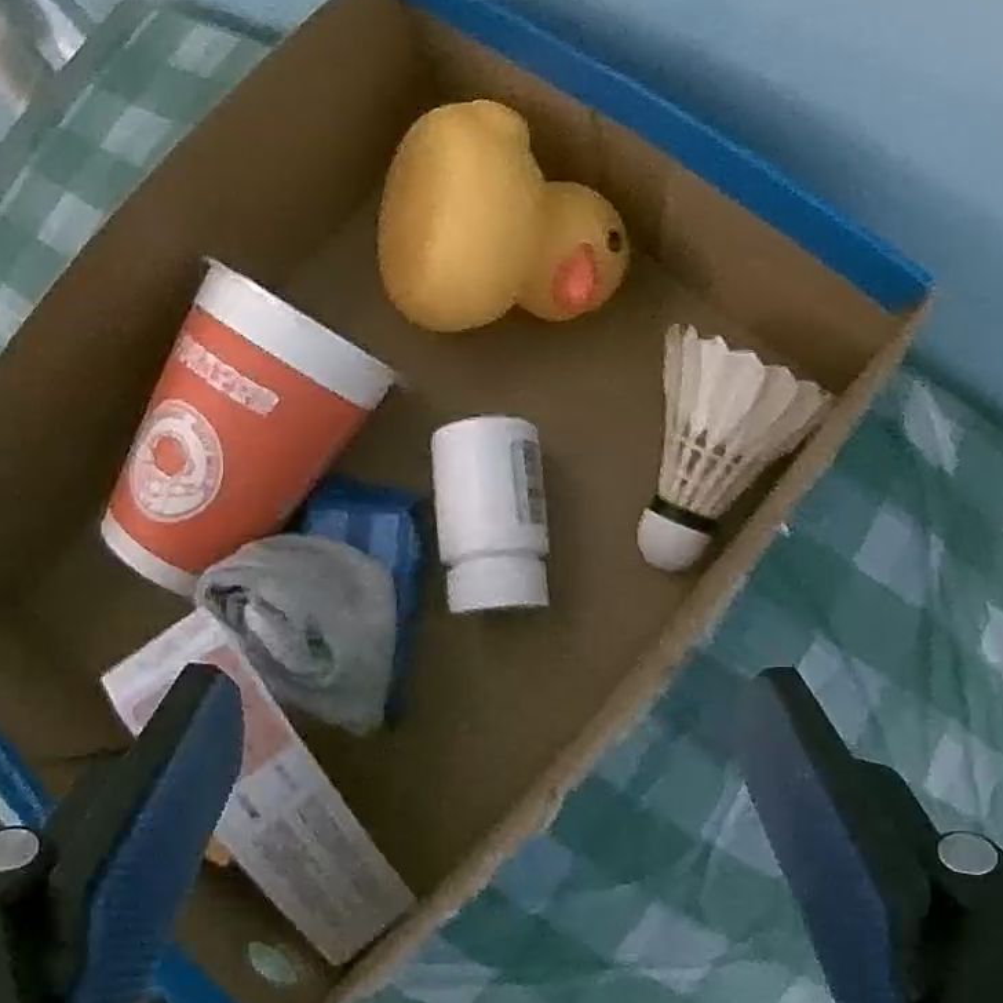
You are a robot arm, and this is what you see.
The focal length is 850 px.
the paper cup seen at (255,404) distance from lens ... 256 mm.
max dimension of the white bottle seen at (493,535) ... 64 mm.
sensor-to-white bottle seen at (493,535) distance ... 277 mm.
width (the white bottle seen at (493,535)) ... 36 mm.
